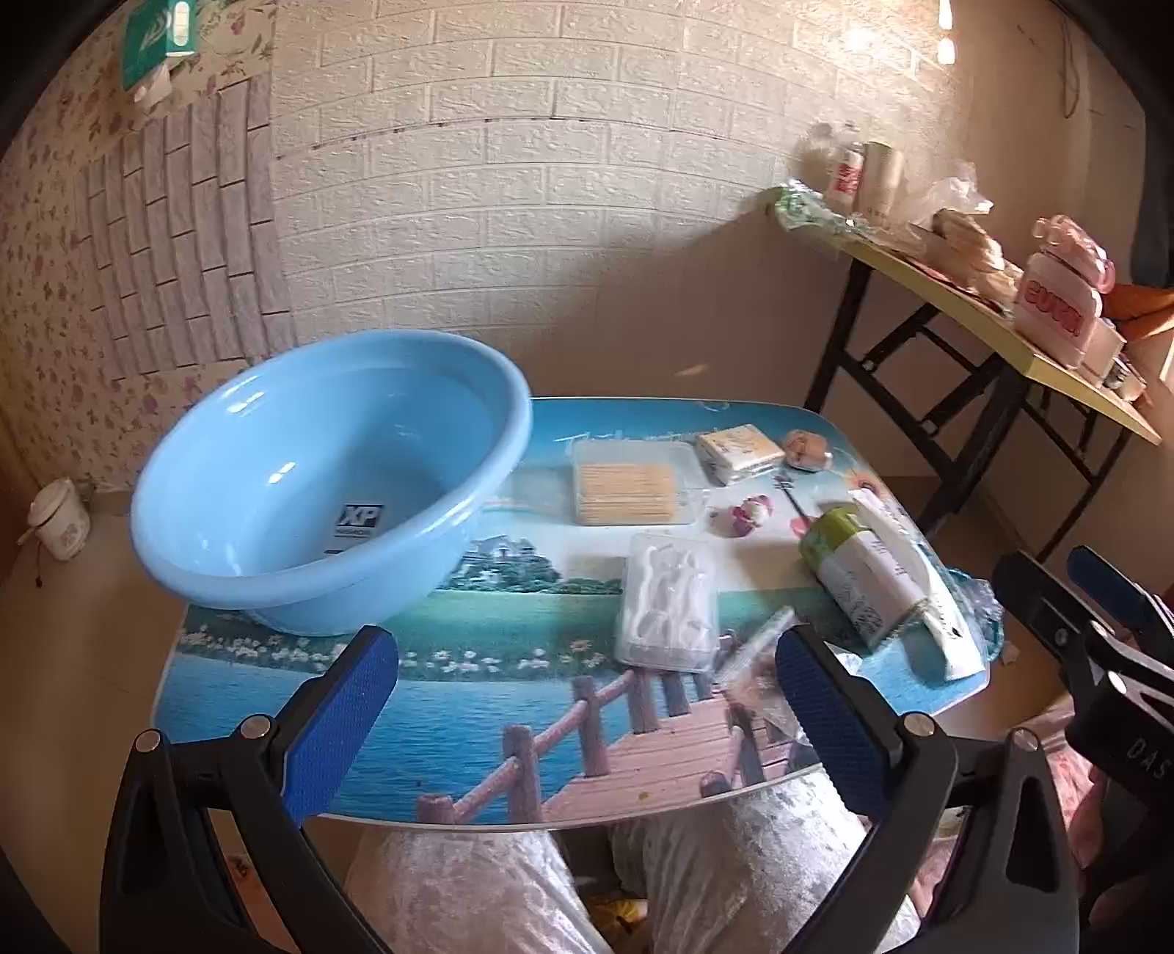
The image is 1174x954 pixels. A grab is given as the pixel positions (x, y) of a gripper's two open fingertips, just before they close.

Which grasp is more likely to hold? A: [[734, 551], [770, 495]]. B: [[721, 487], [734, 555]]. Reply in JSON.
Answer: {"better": "A", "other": "slips"}

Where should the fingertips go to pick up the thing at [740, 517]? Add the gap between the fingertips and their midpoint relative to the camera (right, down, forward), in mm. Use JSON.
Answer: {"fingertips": [[728, 502], [773, 536]], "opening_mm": 44, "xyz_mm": [121, 15, 316]}

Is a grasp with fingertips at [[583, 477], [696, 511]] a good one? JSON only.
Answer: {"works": false, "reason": "finger_hits_object"}

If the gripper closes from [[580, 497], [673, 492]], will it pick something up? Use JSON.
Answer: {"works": false, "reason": "too_narrow"}

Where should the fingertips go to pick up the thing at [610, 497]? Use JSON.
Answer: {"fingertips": [[631, 458], [649, 538]]}

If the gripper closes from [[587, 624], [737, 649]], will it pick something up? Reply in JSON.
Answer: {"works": true}

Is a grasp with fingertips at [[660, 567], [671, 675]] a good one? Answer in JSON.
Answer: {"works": false, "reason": "finger_hits_object"}

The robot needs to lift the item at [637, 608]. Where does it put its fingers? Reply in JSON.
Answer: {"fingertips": [[602, 597], [727, 614]]}

